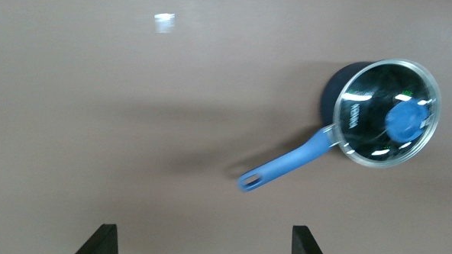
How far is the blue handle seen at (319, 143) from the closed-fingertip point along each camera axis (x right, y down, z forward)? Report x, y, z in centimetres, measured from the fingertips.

16.0, -2.5, 30.2

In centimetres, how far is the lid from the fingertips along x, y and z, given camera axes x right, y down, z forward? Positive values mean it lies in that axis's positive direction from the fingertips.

26.0, -8.0, 28.7

